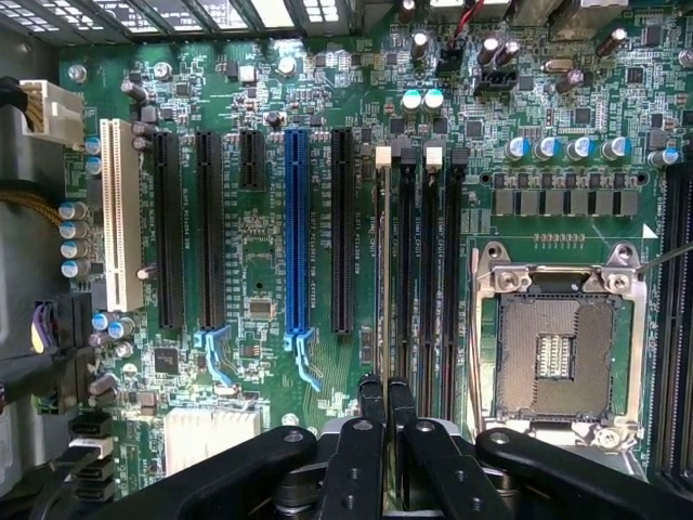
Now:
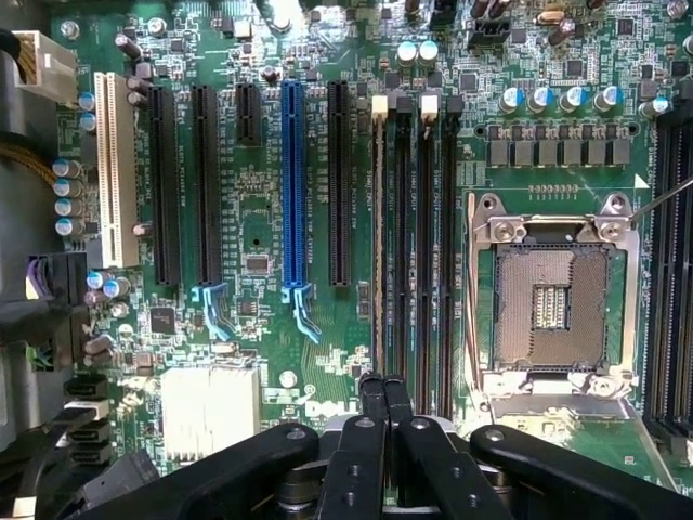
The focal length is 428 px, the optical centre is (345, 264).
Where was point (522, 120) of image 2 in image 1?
[528, 168]
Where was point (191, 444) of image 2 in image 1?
hidden
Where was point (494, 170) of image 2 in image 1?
[499, 218]
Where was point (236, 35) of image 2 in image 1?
[241, 79]
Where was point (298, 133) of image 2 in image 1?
[301, 180]
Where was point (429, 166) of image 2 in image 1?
[433, 213]
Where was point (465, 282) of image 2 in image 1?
[468, 329]
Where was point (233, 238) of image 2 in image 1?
[236, 282]
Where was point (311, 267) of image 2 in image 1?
[314, 311]
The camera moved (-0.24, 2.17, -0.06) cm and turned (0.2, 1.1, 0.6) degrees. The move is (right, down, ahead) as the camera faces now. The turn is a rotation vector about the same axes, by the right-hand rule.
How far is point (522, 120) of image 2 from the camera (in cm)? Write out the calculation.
Same point in image 1: (528, 168)
Lens distortion: small
Without the rotation = (528, 168) rotated by (-0.2, -1.1, -0.6) degrees = (517, 168)
Shift in y = 168 − 120 = 48 px
Pixels from centre = 168 − 264 = -96 px
Depth = (focal length × move down − pixels from centre × move ahead) ÷ shift = (428 × 2.17 − (-96) × (-0.06)) ÷ 48 = (928.76 − 5.76) ÷ 48 = 923 ÷ 48 = 19.2 cm
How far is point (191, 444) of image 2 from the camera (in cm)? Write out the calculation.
Same point in image 1: hidden, so can't triangulate
Estimated depth ≈ 20.2 cm
